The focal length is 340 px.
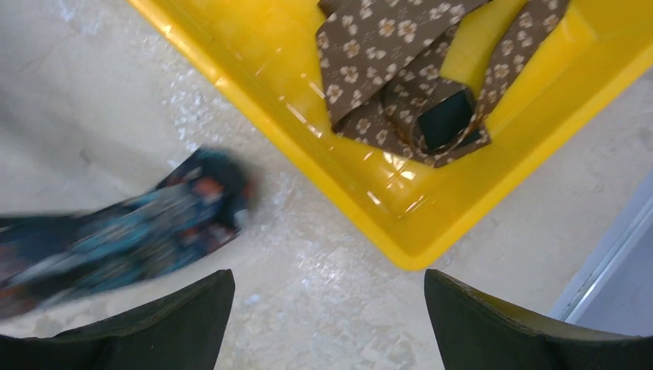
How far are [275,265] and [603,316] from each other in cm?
31.6

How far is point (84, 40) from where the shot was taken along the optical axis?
0.264 meters

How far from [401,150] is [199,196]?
0.521 ft

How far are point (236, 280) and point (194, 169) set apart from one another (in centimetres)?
11.0

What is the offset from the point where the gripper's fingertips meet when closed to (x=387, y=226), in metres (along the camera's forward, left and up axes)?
(0.106, -0.044, 0.008)

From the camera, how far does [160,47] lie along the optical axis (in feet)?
0.867

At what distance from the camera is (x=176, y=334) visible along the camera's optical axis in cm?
9.0

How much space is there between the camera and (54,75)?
0.882 ft

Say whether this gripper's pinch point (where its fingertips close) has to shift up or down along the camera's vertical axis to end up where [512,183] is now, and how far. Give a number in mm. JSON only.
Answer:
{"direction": "up", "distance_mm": 40}

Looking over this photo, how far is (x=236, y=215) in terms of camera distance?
0.252 m

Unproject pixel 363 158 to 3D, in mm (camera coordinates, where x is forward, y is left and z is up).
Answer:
(279, -26, 26)

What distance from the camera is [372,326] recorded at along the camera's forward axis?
31.1 centimetres

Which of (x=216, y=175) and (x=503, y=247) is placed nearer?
(x=216, y=175)

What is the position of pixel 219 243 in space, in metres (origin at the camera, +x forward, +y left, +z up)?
(0.261, 0.088, -0.043)

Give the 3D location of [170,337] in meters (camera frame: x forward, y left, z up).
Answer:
(0.086, 0.042, -0.038)

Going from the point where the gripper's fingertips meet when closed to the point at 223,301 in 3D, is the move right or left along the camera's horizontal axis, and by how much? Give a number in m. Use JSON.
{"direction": "left", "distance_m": 0.040}

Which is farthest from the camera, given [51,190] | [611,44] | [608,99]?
[51,190]

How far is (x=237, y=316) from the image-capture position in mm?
309

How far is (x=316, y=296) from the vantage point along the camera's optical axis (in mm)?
305

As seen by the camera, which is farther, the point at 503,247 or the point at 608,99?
the point at 503,247

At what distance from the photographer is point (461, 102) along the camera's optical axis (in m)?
0.257

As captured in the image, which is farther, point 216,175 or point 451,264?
point 451,264

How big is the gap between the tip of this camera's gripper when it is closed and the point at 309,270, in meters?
0.160

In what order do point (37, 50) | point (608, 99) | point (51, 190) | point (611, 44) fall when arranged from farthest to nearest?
point (51, 190), point (37, 50), point (611, 44), point (608, 99)

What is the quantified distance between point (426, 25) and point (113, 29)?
24.0cm

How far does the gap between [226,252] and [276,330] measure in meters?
0.088

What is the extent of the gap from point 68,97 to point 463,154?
0.327 metres
